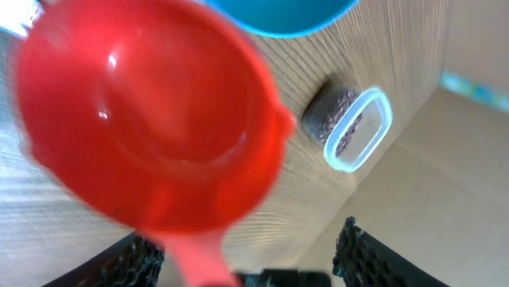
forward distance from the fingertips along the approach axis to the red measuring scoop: 39 millimeters
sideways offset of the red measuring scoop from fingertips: left by 62 millimeters
